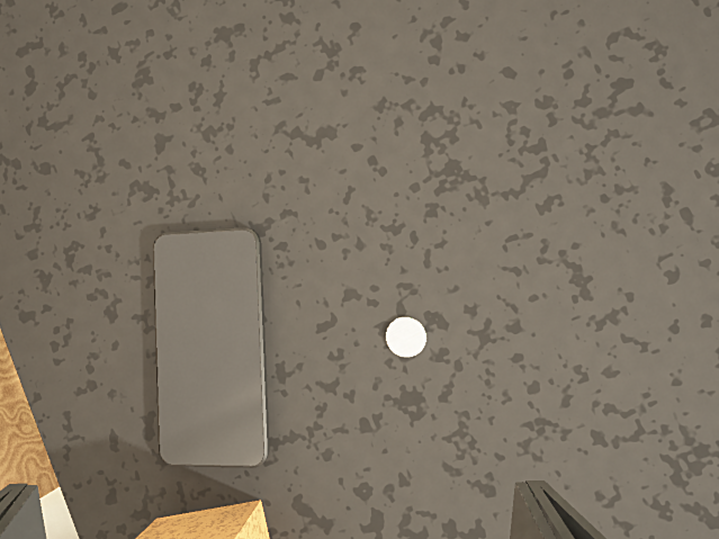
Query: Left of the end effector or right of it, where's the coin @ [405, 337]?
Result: right
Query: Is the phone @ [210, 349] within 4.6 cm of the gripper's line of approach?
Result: no
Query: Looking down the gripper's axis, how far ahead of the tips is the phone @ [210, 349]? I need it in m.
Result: approximately 0.250 m
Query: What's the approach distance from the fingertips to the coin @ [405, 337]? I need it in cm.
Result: approximately 23.8 cm
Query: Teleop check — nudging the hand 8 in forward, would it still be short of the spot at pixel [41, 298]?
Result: yes
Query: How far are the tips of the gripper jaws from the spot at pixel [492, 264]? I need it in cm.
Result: approximately 27.1 cm
